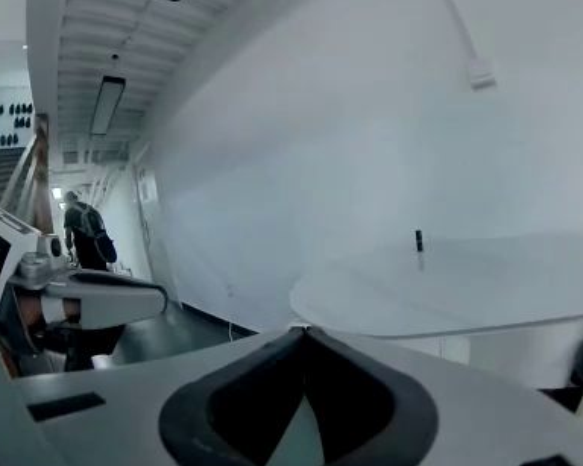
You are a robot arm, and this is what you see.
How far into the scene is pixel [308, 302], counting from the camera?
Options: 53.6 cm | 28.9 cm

53.6 cm

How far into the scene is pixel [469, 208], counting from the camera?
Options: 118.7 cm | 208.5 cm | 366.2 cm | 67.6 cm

67.6 cm

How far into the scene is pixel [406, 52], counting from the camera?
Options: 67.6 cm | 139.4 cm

67.6 cm

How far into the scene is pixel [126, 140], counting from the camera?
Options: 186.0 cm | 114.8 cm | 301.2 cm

301.2 cm

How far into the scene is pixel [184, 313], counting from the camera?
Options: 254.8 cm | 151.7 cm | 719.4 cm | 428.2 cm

254.8 cm

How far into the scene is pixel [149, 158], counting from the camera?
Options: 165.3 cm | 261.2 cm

261.2 cm

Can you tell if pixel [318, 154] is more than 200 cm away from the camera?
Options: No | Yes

No

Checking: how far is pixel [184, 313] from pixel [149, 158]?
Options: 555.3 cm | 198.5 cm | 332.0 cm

198.5 cm

